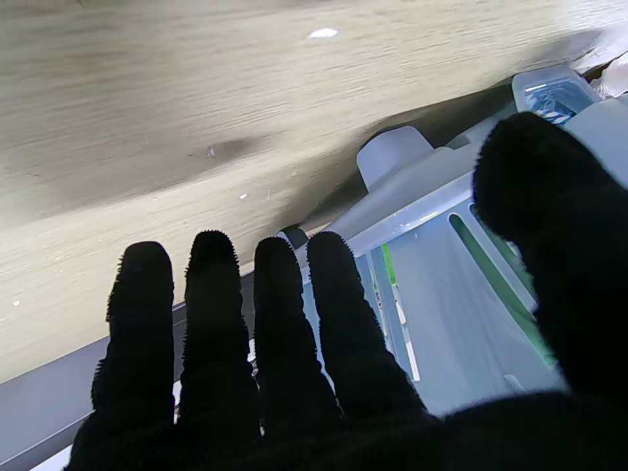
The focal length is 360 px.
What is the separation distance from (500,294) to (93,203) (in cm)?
22.6

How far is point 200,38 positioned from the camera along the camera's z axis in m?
0.098

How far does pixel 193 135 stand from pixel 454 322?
0.184m

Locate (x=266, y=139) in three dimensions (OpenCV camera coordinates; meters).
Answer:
(-0.025, -0.049, 0.180)

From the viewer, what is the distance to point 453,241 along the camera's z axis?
0.235 metres

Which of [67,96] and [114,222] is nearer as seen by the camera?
[67,96]

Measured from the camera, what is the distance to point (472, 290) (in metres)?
0.228

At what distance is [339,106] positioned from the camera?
0.190 m

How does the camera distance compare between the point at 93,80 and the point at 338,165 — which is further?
the point at 338,165

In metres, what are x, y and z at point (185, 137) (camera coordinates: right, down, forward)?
(-0.052, -0.040, 0.139)

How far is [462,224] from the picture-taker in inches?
9.48

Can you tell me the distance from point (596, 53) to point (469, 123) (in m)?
0.137

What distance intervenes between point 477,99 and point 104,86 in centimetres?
30.1

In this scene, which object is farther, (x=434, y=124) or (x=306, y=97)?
(x=434, y=124)

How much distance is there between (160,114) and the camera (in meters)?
0.119

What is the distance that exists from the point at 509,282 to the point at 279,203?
0.173 meters

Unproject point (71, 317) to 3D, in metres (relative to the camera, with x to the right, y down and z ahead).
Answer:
(-0.222, 0.075, 0.304)

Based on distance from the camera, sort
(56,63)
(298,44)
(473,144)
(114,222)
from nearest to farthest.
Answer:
1. (56,63)
2. (298,44)
3. (114,222)
4. (473,144)

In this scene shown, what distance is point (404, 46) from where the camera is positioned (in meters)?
0.166

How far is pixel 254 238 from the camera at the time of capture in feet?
1.251

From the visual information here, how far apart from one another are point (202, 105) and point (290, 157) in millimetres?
96

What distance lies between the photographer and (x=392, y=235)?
23.3 centimetres

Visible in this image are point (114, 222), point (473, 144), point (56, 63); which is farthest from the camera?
point (473, 144)
